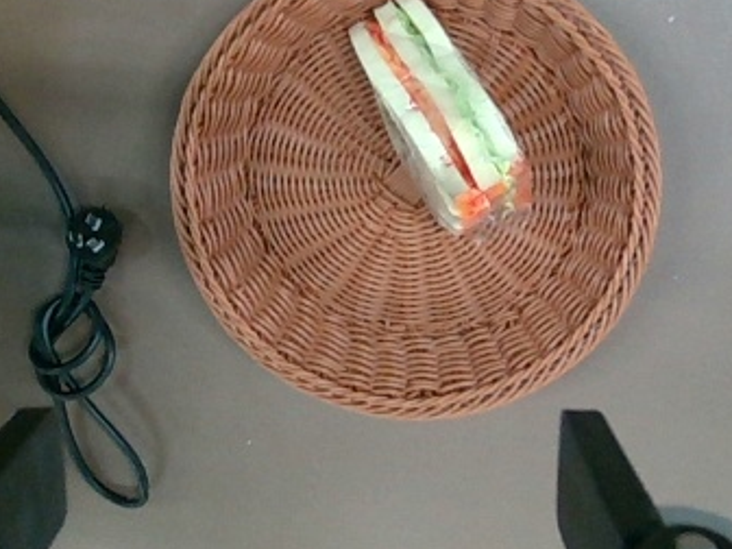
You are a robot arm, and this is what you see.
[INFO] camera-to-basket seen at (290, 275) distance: 57.0 centimetres
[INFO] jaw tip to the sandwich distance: 30.2 centimetres
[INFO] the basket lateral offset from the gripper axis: left 4.6 centimetres
